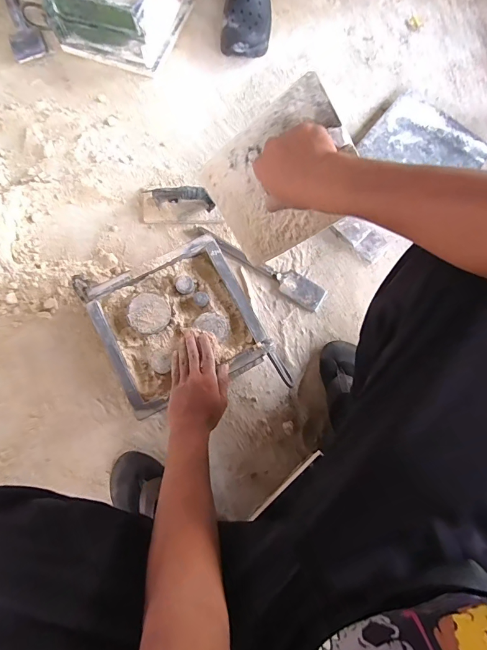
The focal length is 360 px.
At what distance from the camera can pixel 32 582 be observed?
0.291 metres

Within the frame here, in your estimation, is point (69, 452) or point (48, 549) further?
point (69, 452)

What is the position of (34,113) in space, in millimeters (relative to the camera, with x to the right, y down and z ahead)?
(-479, -485, 831)

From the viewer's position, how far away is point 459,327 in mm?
326

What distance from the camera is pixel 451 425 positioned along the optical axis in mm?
338

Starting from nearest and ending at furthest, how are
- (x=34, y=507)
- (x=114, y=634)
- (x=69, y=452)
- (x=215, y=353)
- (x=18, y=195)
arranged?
(x=114, y=634) < (x=34, y=507) < (x=215, y=353) < (x=69, y=452) < (x=18, y=195)

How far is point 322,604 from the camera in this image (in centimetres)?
30.4

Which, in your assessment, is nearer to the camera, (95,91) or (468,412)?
(468,412)

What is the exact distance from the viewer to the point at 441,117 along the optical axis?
804 millimetres

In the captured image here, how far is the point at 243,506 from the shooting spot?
0.663 m

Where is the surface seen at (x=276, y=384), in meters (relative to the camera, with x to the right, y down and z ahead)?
(0.064, 0.118, 0.716)

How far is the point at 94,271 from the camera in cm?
73.4

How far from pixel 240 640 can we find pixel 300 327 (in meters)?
0.514

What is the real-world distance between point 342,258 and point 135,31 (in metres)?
0.632

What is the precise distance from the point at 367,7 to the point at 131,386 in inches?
41.44

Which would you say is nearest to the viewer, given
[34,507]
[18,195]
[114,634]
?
[114,634]

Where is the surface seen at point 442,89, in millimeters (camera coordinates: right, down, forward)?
(472, -558, 861)

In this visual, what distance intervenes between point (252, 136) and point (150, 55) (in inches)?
20.61

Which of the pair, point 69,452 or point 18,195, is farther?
point 18,195

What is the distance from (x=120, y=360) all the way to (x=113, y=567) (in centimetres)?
31.3

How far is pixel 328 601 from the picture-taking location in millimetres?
303

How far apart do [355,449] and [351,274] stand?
0.495 meters

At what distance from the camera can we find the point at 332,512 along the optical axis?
33.3 centimetres
